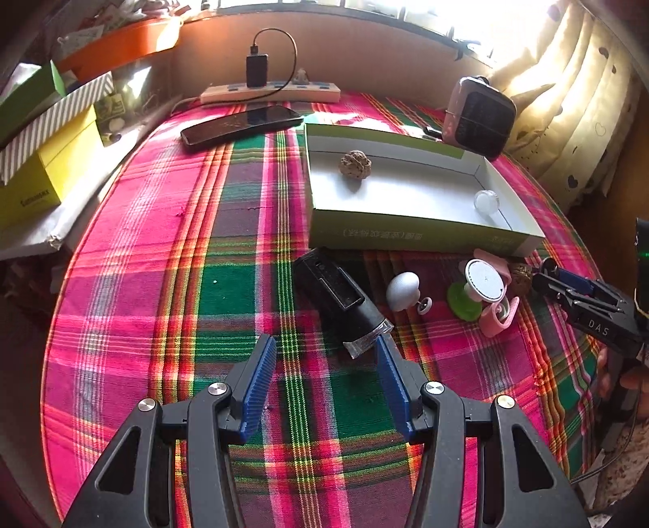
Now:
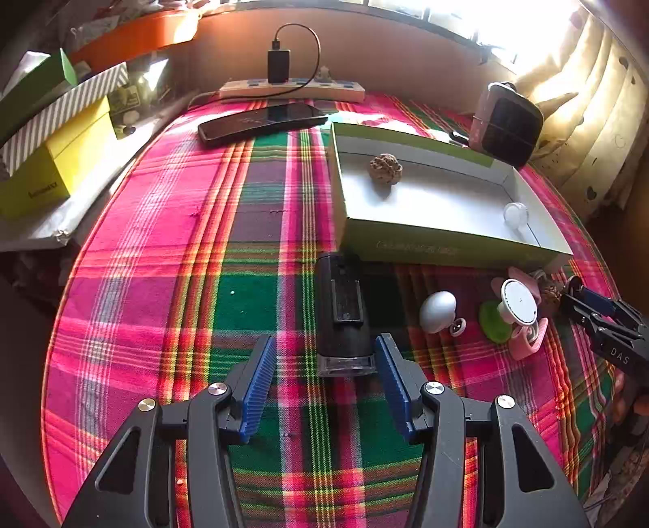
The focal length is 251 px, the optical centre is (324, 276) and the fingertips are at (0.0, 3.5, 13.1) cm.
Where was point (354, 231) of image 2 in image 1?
[323, 221]
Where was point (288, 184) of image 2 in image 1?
[265, 183]
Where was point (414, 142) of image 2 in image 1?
[386, 139]
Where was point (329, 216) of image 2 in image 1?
[302, 210]
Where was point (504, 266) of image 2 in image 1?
[472, 249]
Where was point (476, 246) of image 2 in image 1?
[445, 232]
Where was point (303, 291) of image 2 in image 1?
[278, 277]
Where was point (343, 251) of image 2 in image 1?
[315, 242]
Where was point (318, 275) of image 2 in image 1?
[290, 261]
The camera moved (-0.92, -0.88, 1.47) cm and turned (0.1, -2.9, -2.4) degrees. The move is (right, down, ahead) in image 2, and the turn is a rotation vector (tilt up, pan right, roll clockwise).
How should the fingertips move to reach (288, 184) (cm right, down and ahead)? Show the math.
In image 1: (265, 183)
Lens distortion: small
With the camera's turn undone = (265, 183) rotated by (-0.1, 2.9, 2.4) degrees = (282, 182)
Parallax in x = 282 - 288 = -6 px, too small to triangulate
Depth ~ 20.1 cm
Right of the camera ~ -3.0 cm
Down from the camera ~ -7.8 cm
From the fingertips = (right, down, depth) - fingertips = (-3.0, -7.8, 20.1) - (0.0, 3.5, 13.1) = (-3.0, -11.3, 7.0) cm
Between the fingers? no
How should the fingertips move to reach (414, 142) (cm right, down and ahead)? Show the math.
In image 1: (386, 139)
Lens distortion: too large to triangulate
Depth ~ 22.4 cm
Right of the camera ~ 9.5 cm
Down from the camera ~ -14.0 cm
From the fingertips = (right, down, depth) - fingertips = (9.5, -14.0, 22.4) - (0.0, 3.5, 13.1) = (9.5, -17.5, 9.3) cm
Between the fingers? no
